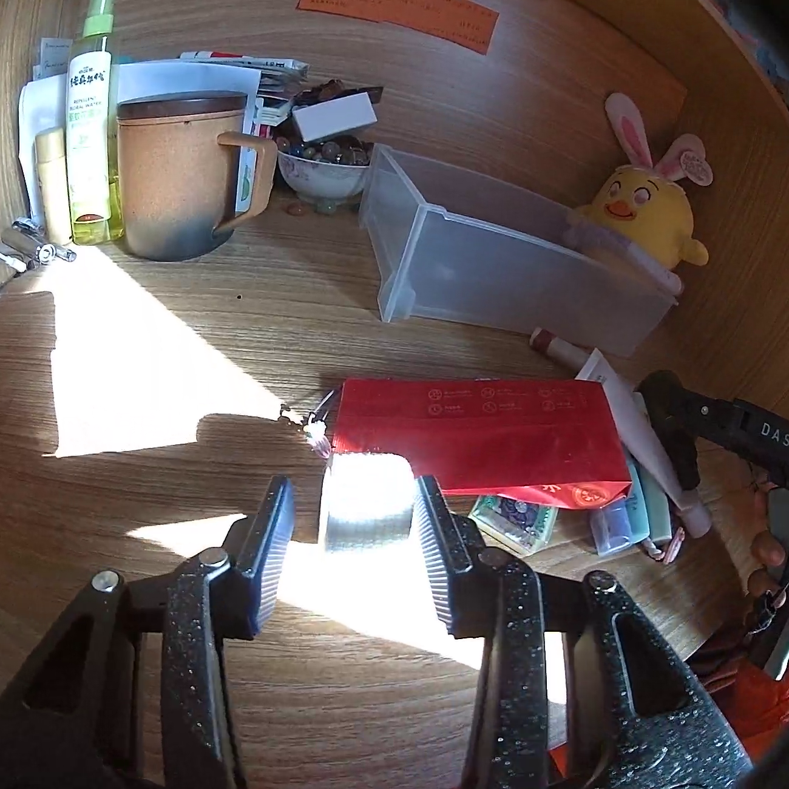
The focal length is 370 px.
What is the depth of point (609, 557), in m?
0.141
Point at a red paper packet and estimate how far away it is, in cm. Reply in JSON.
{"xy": [476, 437], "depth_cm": 14.4}
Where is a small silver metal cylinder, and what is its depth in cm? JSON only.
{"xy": [367, 507], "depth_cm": 10.8}
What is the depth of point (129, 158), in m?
0.163
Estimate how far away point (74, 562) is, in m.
0.097
